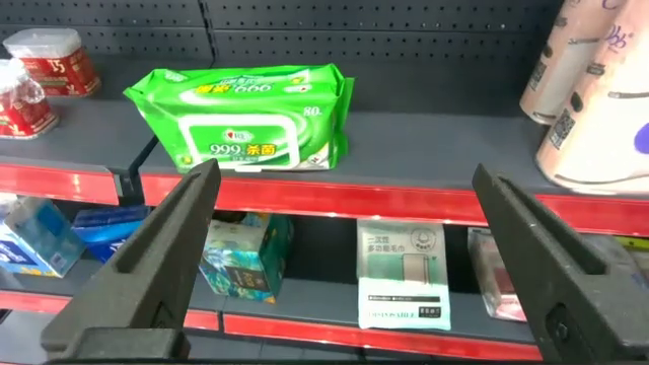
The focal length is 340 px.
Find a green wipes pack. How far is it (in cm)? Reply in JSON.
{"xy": [248, 120], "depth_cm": 31.0}
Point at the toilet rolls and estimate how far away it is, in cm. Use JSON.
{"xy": [594, 101], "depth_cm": 28.8}
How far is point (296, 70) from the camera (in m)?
0.34
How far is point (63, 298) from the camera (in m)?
0.67
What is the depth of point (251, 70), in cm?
34.6
